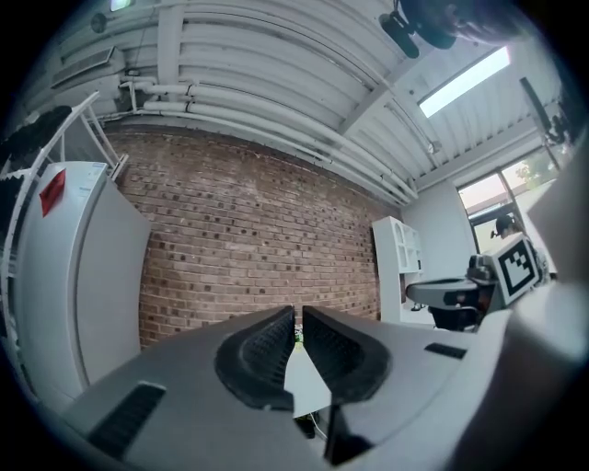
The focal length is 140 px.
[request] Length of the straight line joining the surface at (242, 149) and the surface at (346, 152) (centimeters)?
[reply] Approximately 114.3 centimeters.
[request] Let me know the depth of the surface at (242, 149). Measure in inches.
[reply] Depth: 45.6 inches.
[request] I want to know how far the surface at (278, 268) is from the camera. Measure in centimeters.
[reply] The camera is 101.7 centimeters from the surface at (278, 268).
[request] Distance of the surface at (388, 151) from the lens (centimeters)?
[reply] It's roughly 163.3 centimeters from the lens.
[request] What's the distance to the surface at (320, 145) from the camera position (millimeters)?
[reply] It's 1265 millimeters away.
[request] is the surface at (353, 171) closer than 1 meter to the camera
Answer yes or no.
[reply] no
